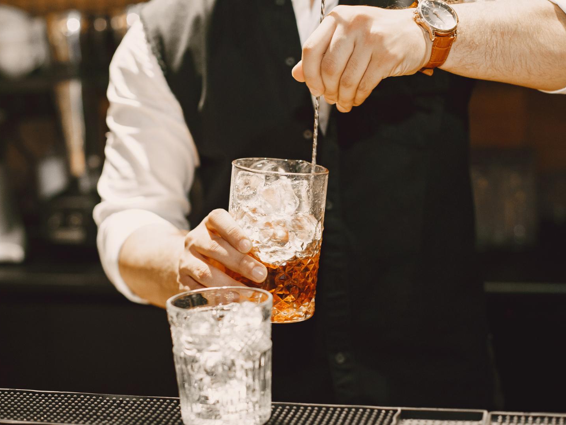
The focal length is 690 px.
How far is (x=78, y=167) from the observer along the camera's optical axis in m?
2.60

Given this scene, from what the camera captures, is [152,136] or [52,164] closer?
[152,136]

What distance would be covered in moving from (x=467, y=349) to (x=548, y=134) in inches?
71.8

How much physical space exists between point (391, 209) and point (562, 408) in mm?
1298

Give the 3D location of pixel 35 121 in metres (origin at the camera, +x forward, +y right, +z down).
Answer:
(3.13, -1.13, -0.42)

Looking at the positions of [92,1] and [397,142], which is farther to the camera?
[92,1]

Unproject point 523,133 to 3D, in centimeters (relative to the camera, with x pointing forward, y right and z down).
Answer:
(299, 103, -34)

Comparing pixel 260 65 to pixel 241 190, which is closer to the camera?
pixel 241 190

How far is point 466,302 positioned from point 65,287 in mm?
1452

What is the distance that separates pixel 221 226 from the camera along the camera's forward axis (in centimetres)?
87

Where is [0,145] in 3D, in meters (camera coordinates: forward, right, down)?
(2.61, -1.08, -0.26)

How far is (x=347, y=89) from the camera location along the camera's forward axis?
98 centimetres

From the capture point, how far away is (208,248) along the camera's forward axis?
91 centimetres

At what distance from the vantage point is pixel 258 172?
858 mm

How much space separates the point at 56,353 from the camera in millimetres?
2424

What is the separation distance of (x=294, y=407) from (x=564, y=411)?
174 centimetres

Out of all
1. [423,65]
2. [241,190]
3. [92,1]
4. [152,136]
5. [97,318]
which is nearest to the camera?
[241,190]

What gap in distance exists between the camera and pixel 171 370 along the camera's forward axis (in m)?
2.37

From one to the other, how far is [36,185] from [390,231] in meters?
1.92

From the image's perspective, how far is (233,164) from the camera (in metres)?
0.91

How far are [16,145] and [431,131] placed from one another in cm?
217

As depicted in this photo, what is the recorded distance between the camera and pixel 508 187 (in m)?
2.62

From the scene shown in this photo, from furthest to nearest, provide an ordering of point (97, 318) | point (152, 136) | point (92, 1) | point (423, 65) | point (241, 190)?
point (92, 1) > point (97, 318) > point (152, 136) > point (423, 65) > point (241, 190)
